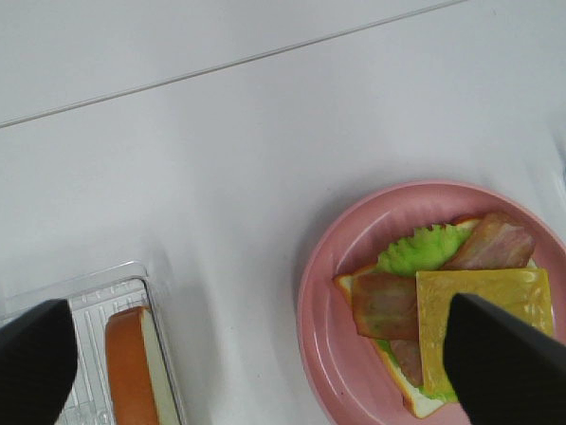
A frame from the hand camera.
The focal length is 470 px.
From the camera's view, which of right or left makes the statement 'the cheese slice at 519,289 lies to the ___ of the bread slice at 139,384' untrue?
Left.
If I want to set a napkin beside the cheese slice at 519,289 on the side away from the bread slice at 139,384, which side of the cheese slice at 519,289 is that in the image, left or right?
Right.
